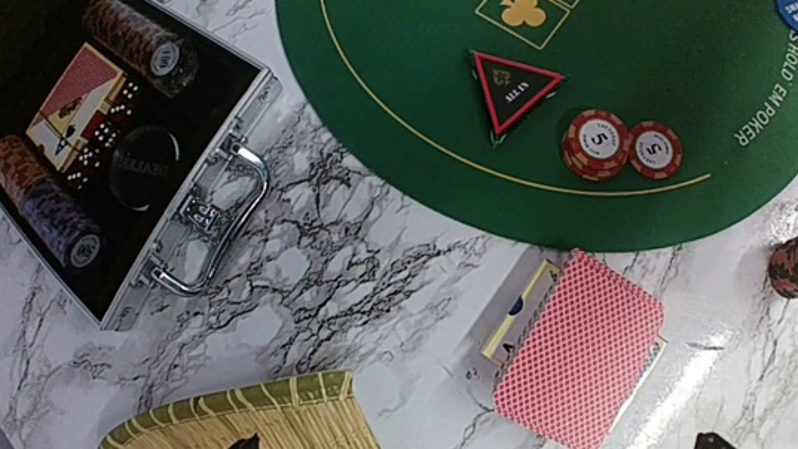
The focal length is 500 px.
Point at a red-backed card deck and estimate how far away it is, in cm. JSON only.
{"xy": [571, 376], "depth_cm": 25.3}
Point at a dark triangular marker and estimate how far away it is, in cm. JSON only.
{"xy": [514, 86], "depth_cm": 31.5}
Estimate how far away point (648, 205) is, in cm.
31.0
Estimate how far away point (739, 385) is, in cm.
28.6
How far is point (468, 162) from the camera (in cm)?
31.4
